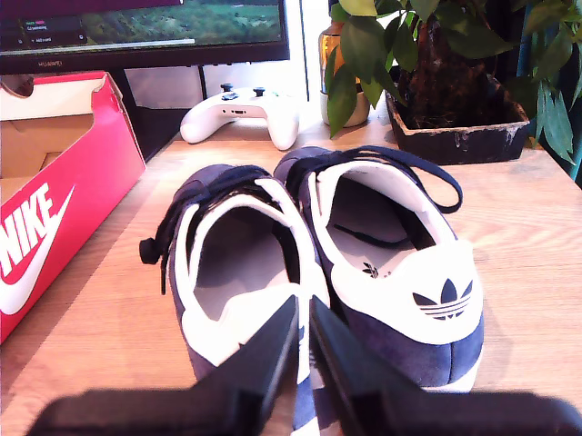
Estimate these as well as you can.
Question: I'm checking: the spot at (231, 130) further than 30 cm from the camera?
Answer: yes

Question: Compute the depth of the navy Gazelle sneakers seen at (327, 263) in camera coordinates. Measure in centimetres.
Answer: approx. 22.6 cm

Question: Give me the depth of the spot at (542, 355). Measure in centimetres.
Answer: approx. 24.4 cm

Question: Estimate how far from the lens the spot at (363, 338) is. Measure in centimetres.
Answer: approx. 20.7 cm

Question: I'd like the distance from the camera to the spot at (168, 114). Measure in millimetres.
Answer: approx. 607 mm

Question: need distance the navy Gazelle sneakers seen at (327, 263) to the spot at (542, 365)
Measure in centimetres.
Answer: approx. 13.8 cm

